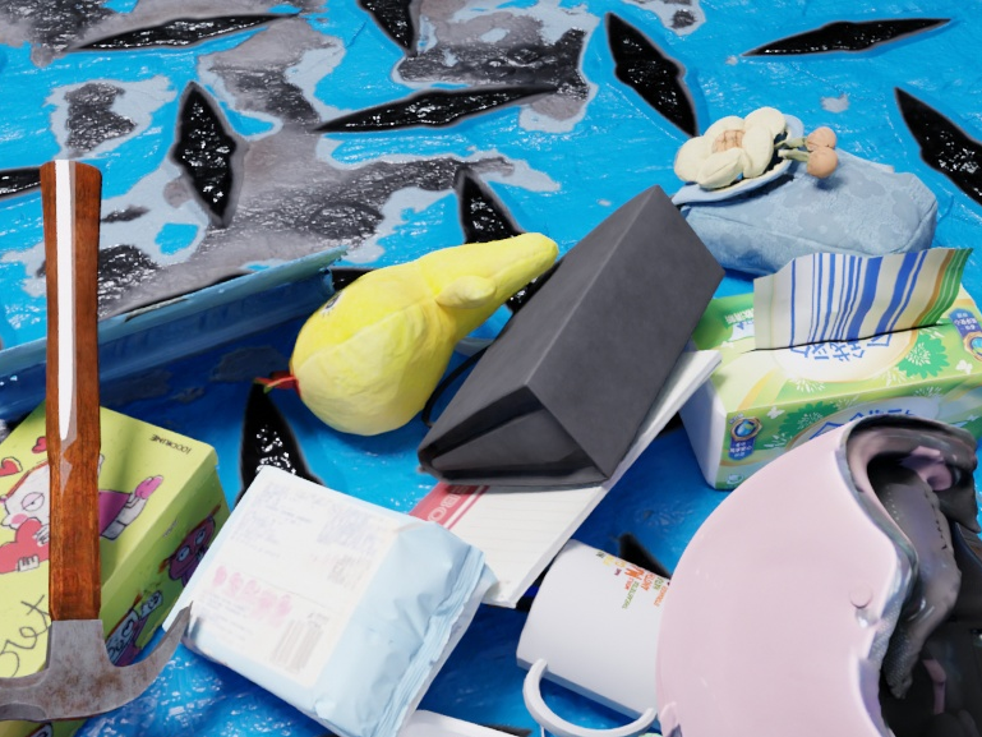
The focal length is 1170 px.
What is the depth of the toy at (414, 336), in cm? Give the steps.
Edges: (528, 234), (346, 433)
True span: about 17.4 cm
Span in pixels = sqrt((528 - 346)^2 + (433 - 234)^2) = 270 px
Distance = focal length * true span / span in pixels = 1170 * 17.4 / 270 = 75.4 cm
